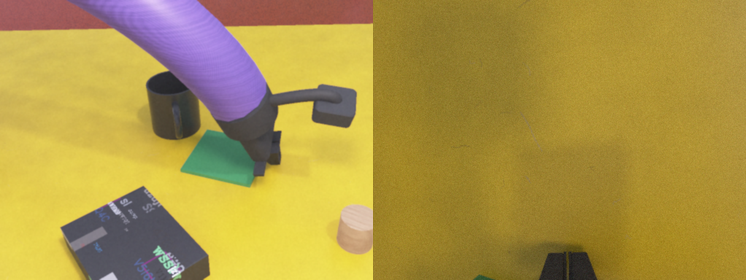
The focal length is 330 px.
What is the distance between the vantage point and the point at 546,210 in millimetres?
129

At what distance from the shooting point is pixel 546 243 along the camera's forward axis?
13.0cm

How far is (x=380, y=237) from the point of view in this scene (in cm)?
16.3

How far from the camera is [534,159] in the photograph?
12.8 cm

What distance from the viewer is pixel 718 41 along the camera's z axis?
100mm

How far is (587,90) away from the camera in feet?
0.38

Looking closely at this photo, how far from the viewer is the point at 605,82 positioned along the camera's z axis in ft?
0.38

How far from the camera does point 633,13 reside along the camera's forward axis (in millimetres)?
108
